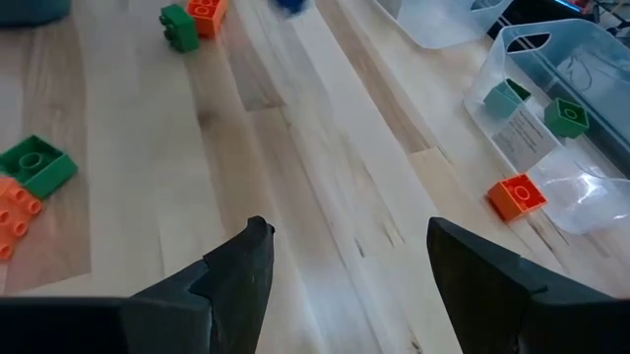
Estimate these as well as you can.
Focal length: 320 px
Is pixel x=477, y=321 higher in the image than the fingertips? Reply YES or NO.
NO

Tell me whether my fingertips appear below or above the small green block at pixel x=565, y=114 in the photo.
below

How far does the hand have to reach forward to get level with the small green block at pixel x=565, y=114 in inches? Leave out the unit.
9.6

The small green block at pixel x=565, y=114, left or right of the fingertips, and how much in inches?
9.9 to the right

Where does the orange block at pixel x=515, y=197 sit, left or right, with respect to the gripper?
right

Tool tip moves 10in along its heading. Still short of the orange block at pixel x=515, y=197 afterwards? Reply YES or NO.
NO

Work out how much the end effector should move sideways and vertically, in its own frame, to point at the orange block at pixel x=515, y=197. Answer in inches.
6.2 to the right, then 2.2 down

